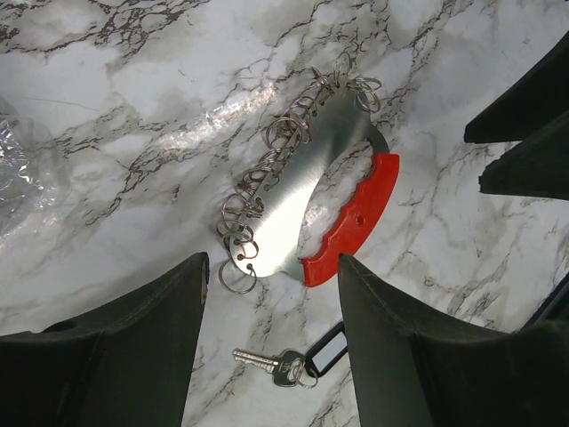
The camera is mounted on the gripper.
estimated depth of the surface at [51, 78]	0.168 m
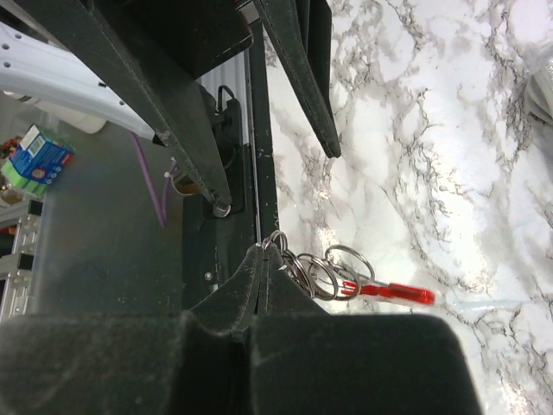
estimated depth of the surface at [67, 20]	0.113 m
